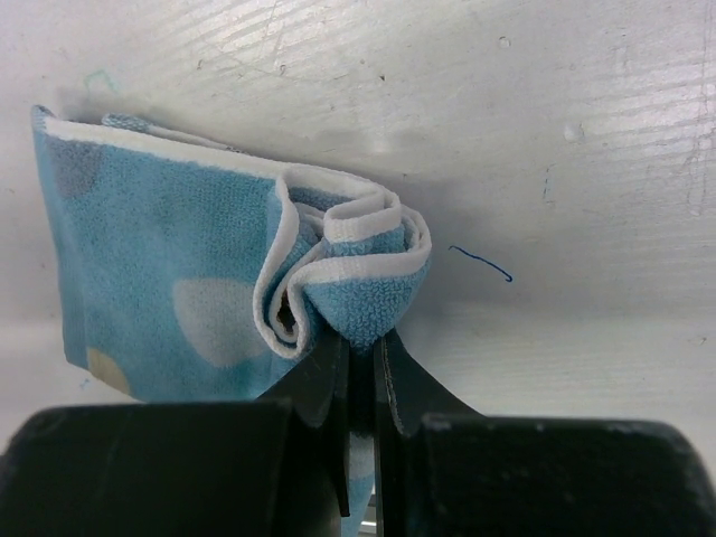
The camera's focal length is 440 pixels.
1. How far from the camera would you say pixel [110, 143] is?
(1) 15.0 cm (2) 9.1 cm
(1)
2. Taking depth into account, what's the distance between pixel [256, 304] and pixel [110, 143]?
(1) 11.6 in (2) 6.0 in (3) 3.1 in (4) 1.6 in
(3)
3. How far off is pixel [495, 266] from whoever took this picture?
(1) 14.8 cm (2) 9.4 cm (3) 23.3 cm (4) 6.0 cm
(1)
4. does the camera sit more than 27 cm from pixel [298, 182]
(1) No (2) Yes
(1)
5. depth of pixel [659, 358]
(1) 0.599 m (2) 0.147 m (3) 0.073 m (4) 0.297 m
(2)
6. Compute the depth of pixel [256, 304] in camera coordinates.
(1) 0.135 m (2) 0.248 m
(1)
